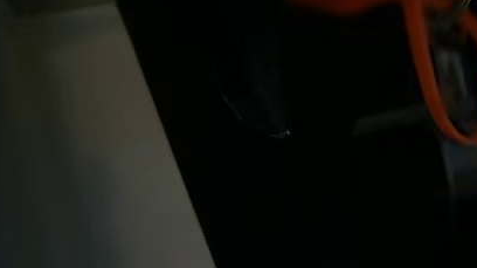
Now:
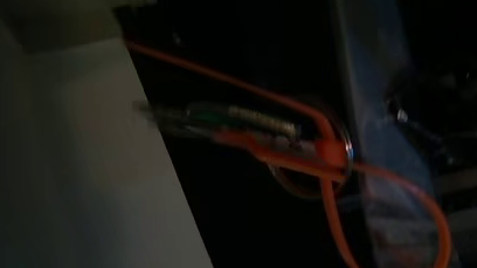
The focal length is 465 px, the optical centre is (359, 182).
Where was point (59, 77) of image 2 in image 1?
[50, 42]
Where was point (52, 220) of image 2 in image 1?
[42, 186]
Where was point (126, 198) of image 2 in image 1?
[118, 167]
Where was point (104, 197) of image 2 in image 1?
[96, 165]
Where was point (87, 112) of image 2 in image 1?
[79, 79]
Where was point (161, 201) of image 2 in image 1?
[154, 171]
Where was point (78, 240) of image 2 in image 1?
[69, 207]
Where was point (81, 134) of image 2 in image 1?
[72, 100]
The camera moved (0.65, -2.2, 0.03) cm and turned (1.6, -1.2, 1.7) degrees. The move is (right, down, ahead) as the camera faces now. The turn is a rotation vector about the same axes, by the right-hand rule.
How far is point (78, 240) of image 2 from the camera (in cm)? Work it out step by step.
Same point in image 1: (69, 207)
Lens distortion: small
Corrected for the turn = (69, 207) rotated by (-1.6, 1.2, -1.7) degrees = (83, 228)
Shift in y = 228 − 240 = -12 px
Pixels from centre = 228 − 182 = 46 px
Depth = (focal length × move down − pixels from centre × move ahead) ÷ shift = (465 × (-2.2) − 46 × 0.03) ÷ (-12) = (-1023 − 1.38) ÷ (-12) = -1024.38 ÷ (-12) = 85.4 cm
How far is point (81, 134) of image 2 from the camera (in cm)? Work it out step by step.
Same point in image 1: (72, 100)
Lens distortion: small
Corrected for the turn = (72, 100) rotated by (-1.6, 1.2, -1.7) degrees = (84, 123)
Shift in y = 123 − 134 = -11 px
Pixels from centre = 123 − 182 = -59 px
Depth = (focal length × move down − pixels from centre × move ahead) ÷ shift = (465 × (-2.2) − (-59) × 0.03) ÷ (-11) = (-1023 − (-1.77)) ÷ (-11) = -1021.23 ÷ (-11) = 92.8 cm
